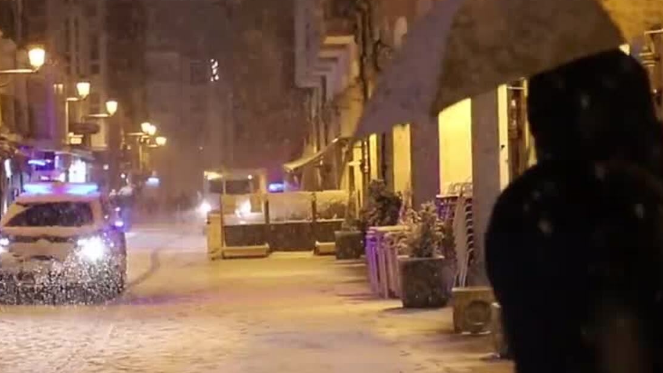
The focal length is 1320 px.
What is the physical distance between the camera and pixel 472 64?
3.31 meters

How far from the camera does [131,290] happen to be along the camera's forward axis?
24.7 metres

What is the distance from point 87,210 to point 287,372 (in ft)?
34.6

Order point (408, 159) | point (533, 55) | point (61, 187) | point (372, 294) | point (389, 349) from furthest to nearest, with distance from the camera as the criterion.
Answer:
point (61, 187), point (408, 159), point (372, 294), point (389, 349), point (533, 55)

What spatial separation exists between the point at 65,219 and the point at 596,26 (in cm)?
1963

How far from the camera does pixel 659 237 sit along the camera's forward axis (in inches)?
108

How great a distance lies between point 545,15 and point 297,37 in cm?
6064

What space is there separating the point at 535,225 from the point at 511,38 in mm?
595

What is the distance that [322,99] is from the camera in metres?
56.3

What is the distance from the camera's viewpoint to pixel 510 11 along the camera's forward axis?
326 centimetres

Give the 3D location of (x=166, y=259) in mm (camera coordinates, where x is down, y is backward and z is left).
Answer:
(2016, -36353, 4572)

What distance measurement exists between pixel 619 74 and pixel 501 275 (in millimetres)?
515

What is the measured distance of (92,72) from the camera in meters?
71.2

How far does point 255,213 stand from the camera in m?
37.4

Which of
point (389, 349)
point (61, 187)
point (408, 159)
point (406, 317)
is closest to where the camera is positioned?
point (389, 349)

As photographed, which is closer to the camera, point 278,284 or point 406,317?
point 406,317

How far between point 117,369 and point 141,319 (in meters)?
5.57

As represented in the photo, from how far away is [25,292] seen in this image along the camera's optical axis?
21.6m

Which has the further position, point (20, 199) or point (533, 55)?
point (20, 199)

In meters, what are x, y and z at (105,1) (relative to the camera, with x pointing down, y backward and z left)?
(-10.75, -76.28, 13.15)

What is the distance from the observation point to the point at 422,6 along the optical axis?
22188mm

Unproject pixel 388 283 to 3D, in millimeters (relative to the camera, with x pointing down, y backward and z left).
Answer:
(1541, -20996, -903)

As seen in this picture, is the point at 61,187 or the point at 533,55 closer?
the point at 533,55
